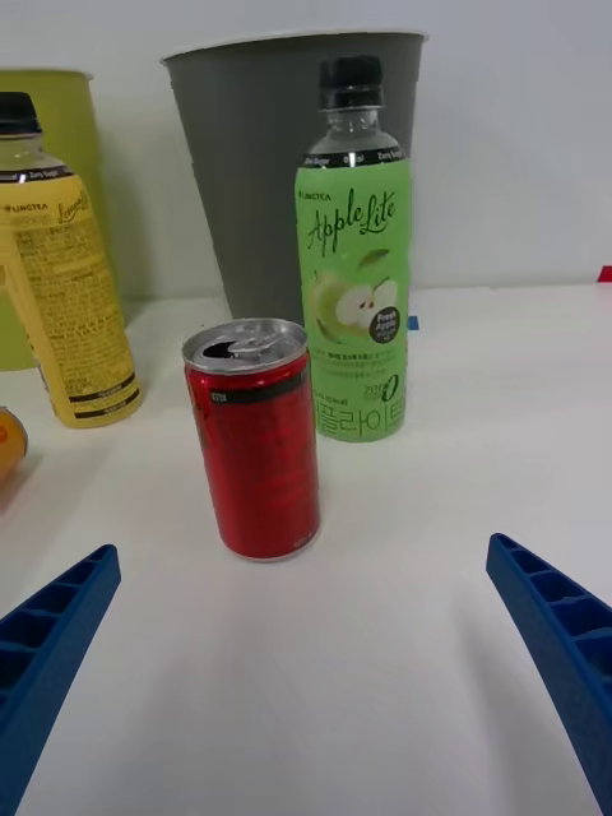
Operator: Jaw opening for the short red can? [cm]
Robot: 4.9 cm
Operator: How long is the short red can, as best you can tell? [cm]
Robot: 11.3 cm
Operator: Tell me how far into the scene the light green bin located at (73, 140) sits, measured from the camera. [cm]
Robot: 41.3 cm
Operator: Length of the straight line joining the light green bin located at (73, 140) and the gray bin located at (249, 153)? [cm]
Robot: 17.0 cm
